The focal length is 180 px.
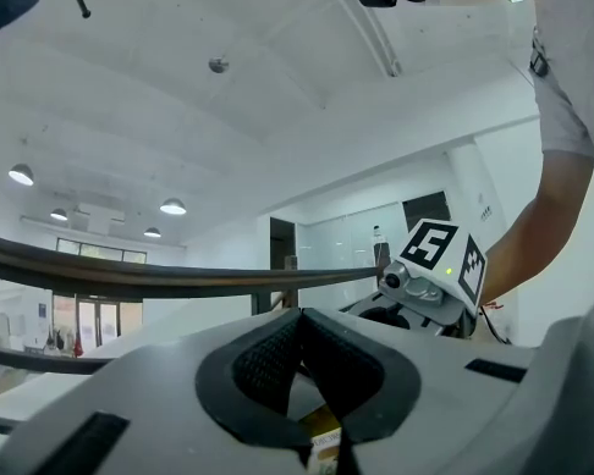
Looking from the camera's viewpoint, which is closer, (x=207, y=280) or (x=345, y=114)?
(x=207, y=280)

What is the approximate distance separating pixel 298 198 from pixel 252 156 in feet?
6.224

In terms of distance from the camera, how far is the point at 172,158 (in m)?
3.985

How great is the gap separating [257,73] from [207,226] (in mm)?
4561

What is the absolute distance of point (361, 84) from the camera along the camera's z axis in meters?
2.679

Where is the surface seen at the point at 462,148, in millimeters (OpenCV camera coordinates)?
(3315, -1725, 2660)

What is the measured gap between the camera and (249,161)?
445.3 centimetres

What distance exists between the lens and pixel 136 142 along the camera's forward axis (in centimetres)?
327.8

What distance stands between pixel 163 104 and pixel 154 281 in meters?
4.214

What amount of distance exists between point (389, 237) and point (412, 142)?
9.156ft

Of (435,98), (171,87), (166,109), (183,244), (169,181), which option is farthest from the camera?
(183,244)

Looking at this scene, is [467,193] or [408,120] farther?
[467,193]

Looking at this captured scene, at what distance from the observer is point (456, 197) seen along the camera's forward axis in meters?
3.473

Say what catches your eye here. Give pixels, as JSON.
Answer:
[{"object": "yellow container", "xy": [326, 452]}]

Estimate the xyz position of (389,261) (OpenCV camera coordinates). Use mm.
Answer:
(1281, 355, 2406)

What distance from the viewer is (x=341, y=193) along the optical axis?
17.135 ft

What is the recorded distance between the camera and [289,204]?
3.932 m

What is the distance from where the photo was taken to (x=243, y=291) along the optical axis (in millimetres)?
558
